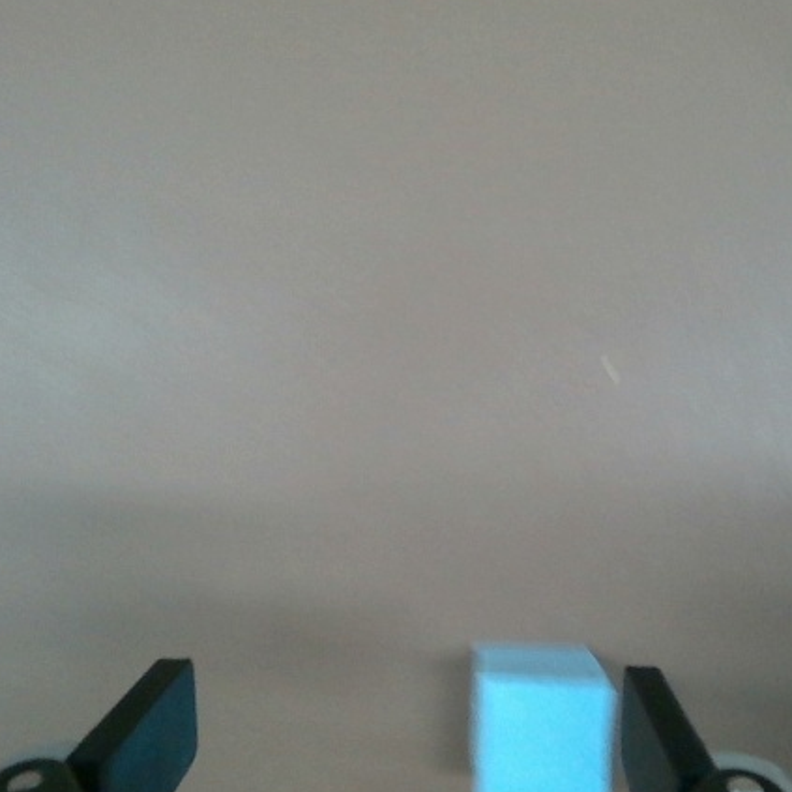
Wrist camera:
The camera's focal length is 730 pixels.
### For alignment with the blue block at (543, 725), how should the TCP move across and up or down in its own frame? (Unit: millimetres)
Move the gripper 51 millimetres right and 86 millimetres down.

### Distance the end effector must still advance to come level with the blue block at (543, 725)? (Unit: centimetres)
Estimated 16.1 centimetres.

